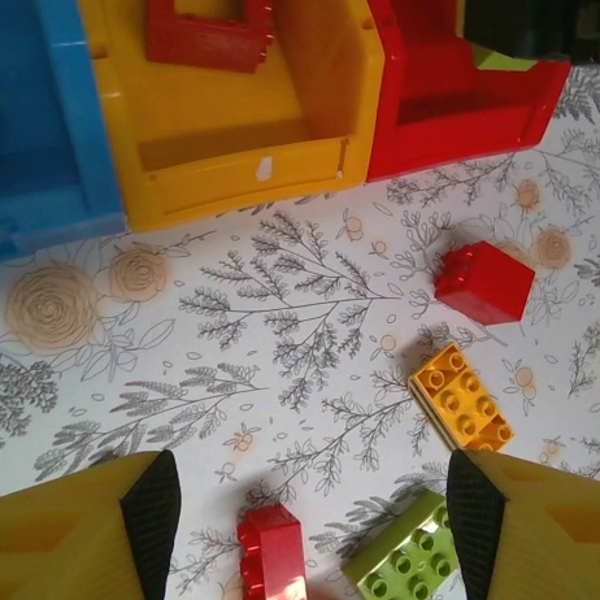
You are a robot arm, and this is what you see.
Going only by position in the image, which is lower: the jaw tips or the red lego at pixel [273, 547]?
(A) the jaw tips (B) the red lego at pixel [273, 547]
(B) the red lego at pixel [273, 547]

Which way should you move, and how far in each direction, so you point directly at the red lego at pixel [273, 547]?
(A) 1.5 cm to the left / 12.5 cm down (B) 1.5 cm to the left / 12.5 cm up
(A) 1.5 cm to the left / 12.5 cm down

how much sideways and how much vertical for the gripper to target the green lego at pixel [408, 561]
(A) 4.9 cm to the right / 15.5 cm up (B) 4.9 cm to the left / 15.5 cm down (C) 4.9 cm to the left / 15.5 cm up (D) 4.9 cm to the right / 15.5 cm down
(D) 4.9 cm to the right / 15.5 cm down

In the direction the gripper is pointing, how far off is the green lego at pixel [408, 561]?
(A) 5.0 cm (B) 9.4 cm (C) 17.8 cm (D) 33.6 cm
(B) 9.4 cm

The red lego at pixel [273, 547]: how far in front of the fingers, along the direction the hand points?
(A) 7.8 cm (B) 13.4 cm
(A) 7.8 cm

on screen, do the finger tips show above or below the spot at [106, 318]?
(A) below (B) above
(A) below

